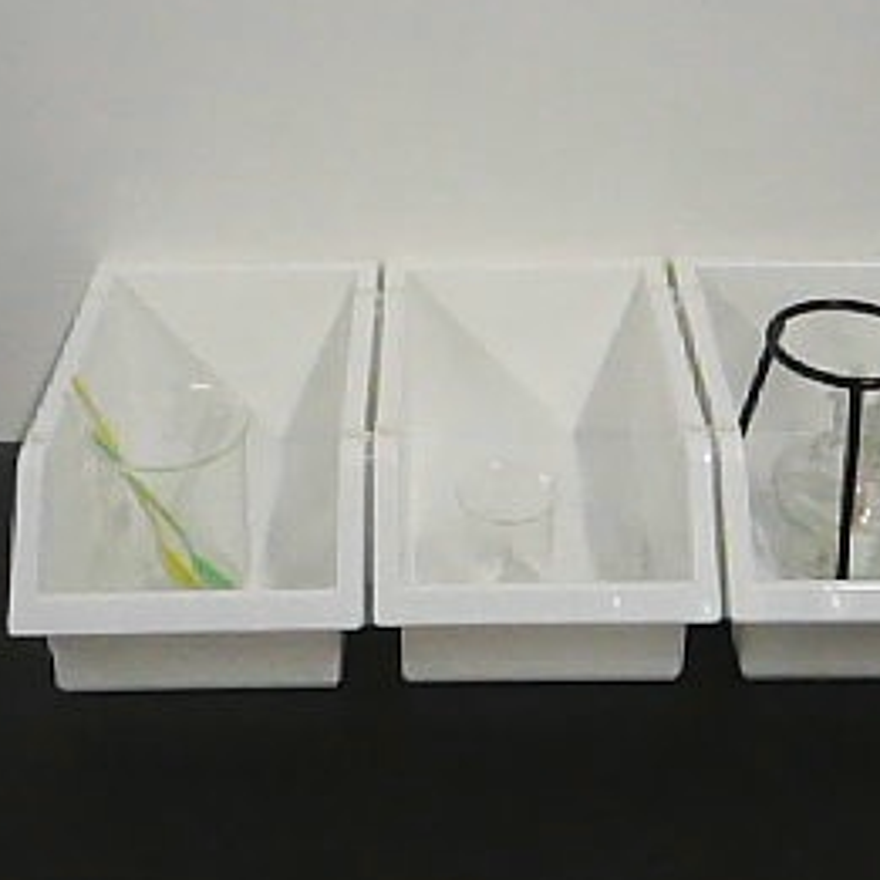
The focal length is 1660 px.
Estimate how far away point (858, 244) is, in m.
0.91
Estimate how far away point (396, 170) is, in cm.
89.7
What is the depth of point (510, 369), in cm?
92.8
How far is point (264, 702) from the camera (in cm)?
76.3
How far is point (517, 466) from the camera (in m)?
0.93
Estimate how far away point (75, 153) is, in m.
0.88
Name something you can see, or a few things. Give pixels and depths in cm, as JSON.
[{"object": "black wire tripod stand", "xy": [773, 352], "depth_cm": 91.8}, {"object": "yellow green stirring stick", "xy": [187, 568], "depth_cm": 83.0}, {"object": "small glass beaker", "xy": [507, 510], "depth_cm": 87.9}, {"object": "large glass beaker", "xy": [160, 460], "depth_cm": 92.8}]
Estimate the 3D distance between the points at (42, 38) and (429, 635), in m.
0.36
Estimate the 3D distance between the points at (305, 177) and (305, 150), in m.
0.02
